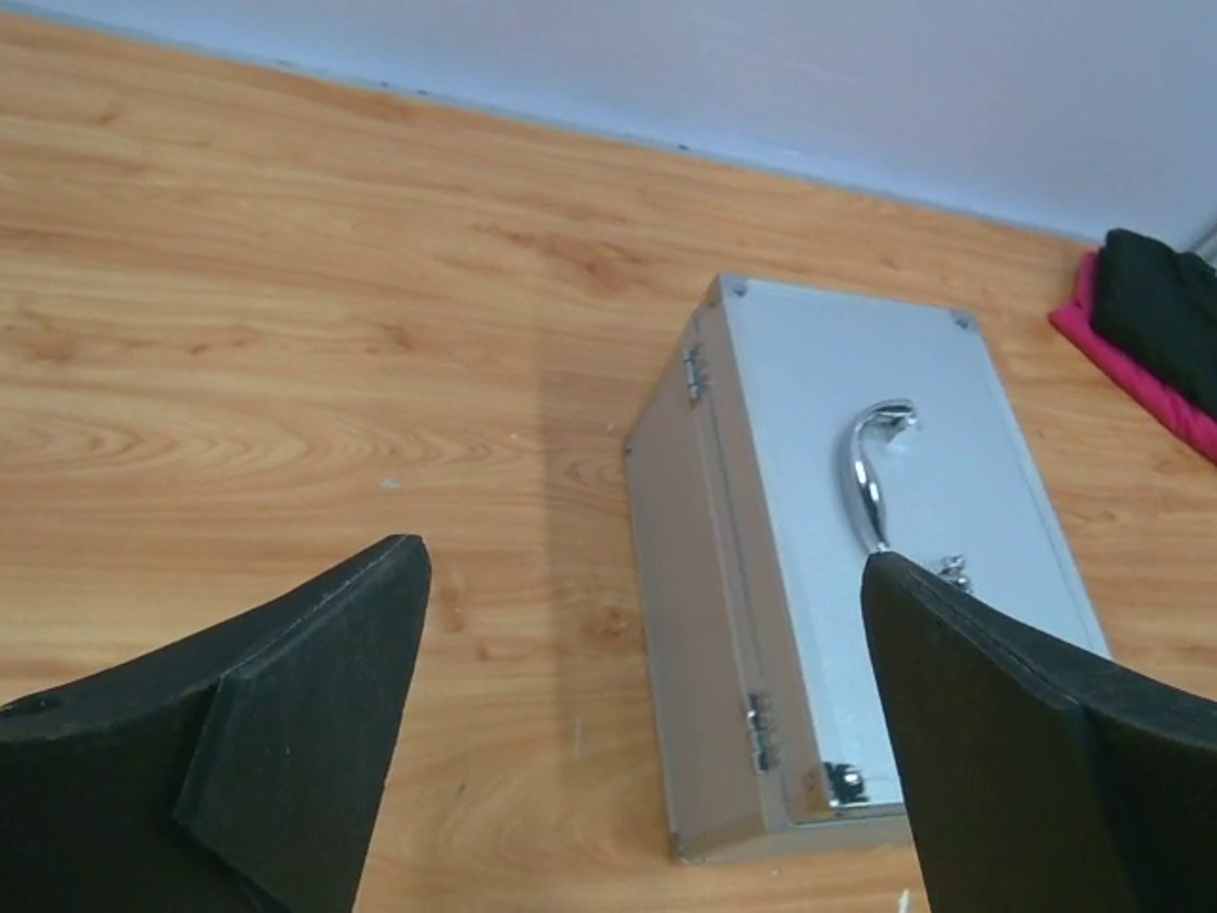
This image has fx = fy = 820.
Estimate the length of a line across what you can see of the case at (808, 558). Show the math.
Physical size: about 21.8 cm
Opposite edges: (639, 579), (1060, 529)
Size in pixels = sqrt((1060 - 639)^2 + (579 - 529)^2) = 424 px
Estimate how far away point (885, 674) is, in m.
0.137
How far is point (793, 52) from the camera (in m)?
0.672
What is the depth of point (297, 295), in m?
0.509
